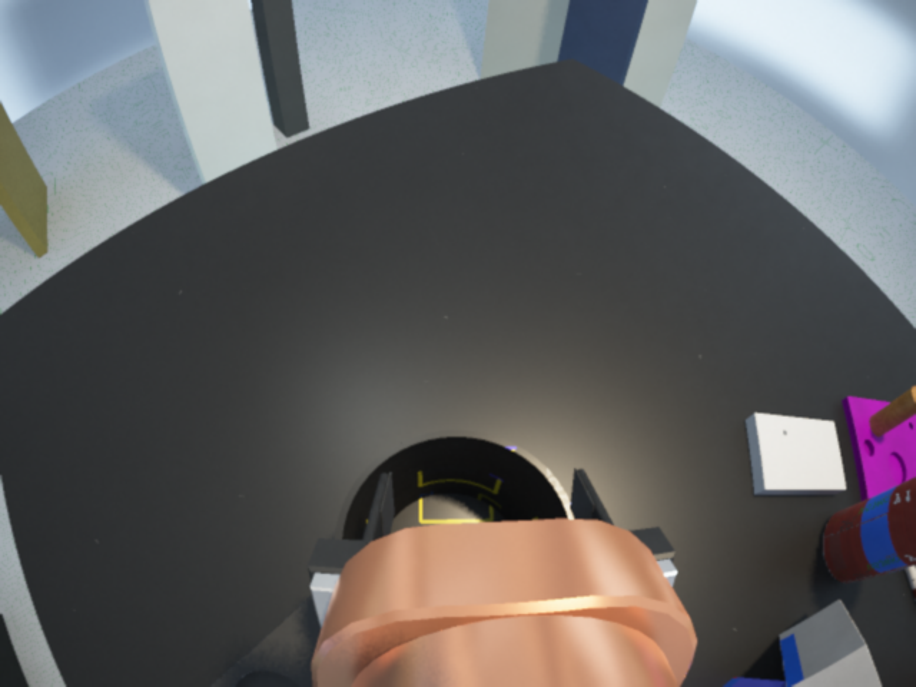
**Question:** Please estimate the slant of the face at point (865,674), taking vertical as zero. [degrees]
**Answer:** 49

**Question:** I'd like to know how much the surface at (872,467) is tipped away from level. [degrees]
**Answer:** 0

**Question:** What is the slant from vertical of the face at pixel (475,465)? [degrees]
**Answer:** 5

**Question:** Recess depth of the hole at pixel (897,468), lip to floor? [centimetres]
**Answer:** 0.5

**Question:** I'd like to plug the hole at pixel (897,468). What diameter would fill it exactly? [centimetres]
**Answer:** 2.9

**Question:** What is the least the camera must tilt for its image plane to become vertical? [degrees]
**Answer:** 58

